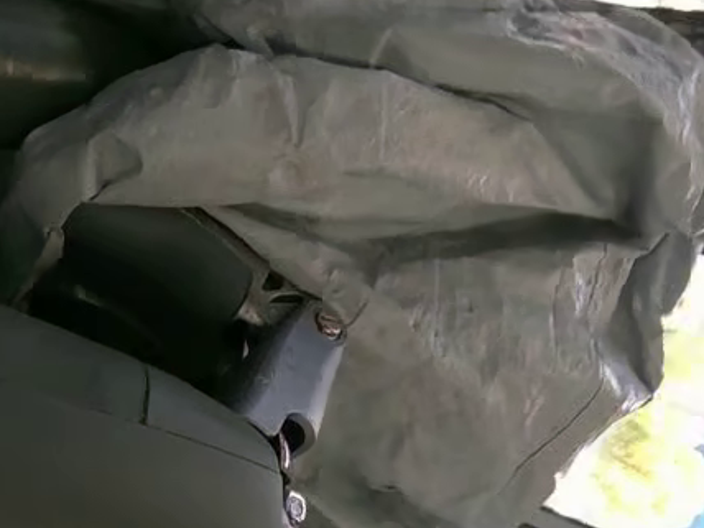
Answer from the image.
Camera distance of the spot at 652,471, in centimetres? ~240 centimetres
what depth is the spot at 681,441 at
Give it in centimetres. ~233 centimetres
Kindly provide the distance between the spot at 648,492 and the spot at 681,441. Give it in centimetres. ~23 centimetres
